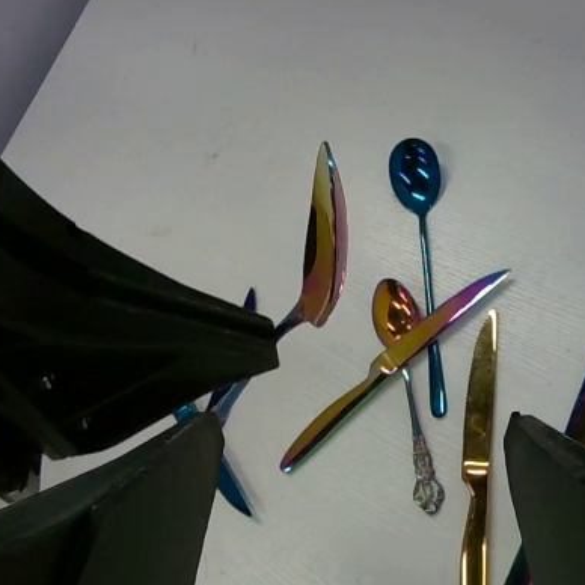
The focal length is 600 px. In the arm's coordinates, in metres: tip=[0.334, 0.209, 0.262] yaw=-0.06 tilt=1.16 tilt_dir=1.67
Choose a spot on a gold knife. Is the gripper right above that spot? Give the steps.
Gold knife: pixel (477, 442)
Going straight down, the gripper lands at: (506, 479)
Offset right in the image ≈ -0.016 m
Offset up in the image ≈ 0.024 m
Image right, in the arm's axes = (cos(yaw), sin(yaw)) = (cos(-0.06), sin(-0.06)) = (0.998, -0.060)
Image up, in the arm's axes = (-sin(yaw), cos(yaw)) = (0.060, 0.998)
Move = offset right × image right + offset up × image up = -0.016 × (0.998, -0.060) + 0.024 × (0.060, 0.998) = (-0.015, 0.025) m
New position = tip + move = (0.334, 0.209) + (-0.015, 0.025) = (0.319, 0.234) m
Length of the move = √((-0.015)² + 0.025²) = 0.029 m
Lined up (within 0.02 m)? 0.029 ≥ 0.02, so no
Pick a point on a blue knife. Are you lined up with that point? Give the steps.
Blue knife: pixel (584, 427)
Going straight down, the gripper lands at: (506, 479)
Offset right in the image ≈ 0.050 m
Offset up in the image ≈ 0.030 m
Image right, in the arm's axes = (cos(yaw), sin(yaw)) = (cos(-0.06), sin(-0.06)) = (0.998, -0.060)
Image up, in the arm's axes = (-sin(yaw), cos(yaw)) = (0.060, 0.998)
Move = offset right × image right + offset up × image up = 0.050 × (0.998, -0.060) + 0.030 × (0.060, 0.998) = (0.052, 0.027) m
New position = tip + move = (0.334, 0.209) + (0.052, 0.027) = (0.386, 0.236) m
Length of the move = √(0.052² + 0.027²) = 0.059 m
Lined up (within 0.02 m)? 0.059 ≥ 0.02, so no
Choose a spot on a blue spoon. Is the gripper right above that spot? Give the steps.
Blue spoon: pixel (413, 163)
Going straight down, the gripper lands at: (506, 479)
Offset right in the image ≈ -0.048 m
Offset up in the image ≈ 0.226 m
Image right, in the arm's axes = (cos(yaw), sin(yaw)) = (cos(-0.06), sin(-0.06)) = (0.998, -0.060)
Image up, in the arm's axes = (-sin(yaw), cos(yaw)) = (0.060, 0.998)
Move = offset right × image right + offset up × image up = -0.048 × (0.998, -0.060) + 0.226 × (0.060, 0.998) = (-0.034, 0.228) m
New position = tip + move = (0.334, 0.209) + (-0.034, 0.228) = (0.300, 0.437) m
Length of the move = √((-0.034)² + 0.228²) = 0.231 m
Lined up (within 0.02 m)? 0.231 ≥ 0.02, so no
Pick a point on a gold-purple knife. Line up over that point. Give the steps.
Gold-purple knife: pixel (460, 303)
Going straight down, the gripper lands at: (506, 479)
Offset right in the image ≈ -0.022 m
Offset up in the image ≈ 0.120 m
Image right, in the arm's axes = (cos(yaw), sin(yaw)) = (cos(-0.06), sin(-0.06)) = (0.998, -0.060)
Image up, in the arm's axes = (-sin(yaw), cos(yaw)) = (0.060, 0.998)
Move = offset right × image right + offset up × image up = -0.022 × (0.998, -0.060) + 0.120 × (0.060, 0.998) = (-0.015, 0.121) m
New position = tip + move = (0.334, 0.209) + (-0.015, 0.121) = (0.319, 0.330) m
Length of the move = √((-0.015)² + 0.121²) = 0.122 m
Already lined up (within 0.02 m)? 0.122 ≥ 0.02, so no
